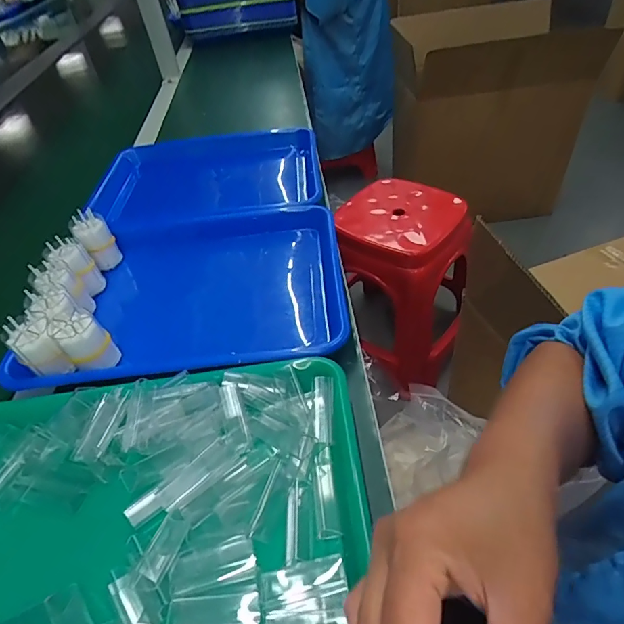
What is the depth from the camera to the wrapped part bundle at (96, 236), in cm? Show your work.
Edges: (77, 211), (120, 263)
Physical size parallel to the image plane ≈ 8.2 cm
Apparent size = sqrt((120 - 77)^2 + (263 - 211)^2) = 67 px
Focal length ≈ 430 px
Distance = focal length * physical size / apparent size = 430 * 8.2 / 67 = 52.6 cm
